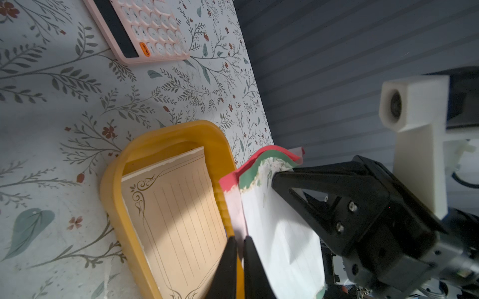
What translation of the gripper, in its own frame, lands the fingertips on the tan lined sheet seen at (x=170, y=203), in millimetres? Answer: 88 to the left, then 68 down, then 101 forward
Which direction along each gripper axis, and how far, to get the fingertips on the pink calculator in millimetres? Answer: 132 to the left, then 126 up, then 200 forward
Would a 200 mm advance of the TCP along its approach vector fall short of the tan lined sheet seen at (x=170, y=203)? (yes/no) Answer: No
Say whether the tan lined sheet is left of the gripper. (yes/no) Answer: Yes
